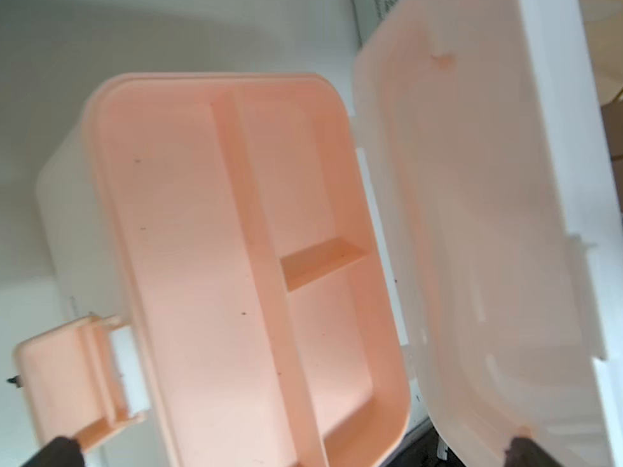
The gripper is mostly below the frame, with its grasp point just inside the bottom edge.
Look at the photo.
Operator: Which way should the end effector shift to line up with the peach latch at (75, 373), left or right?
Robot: left
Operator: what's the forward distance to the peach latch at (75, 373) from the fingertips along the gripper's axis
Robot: 6.0 cm
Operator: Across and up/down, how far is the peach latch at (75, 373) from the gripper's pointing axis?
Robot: 8.5 cm left, then 3.8 cm down
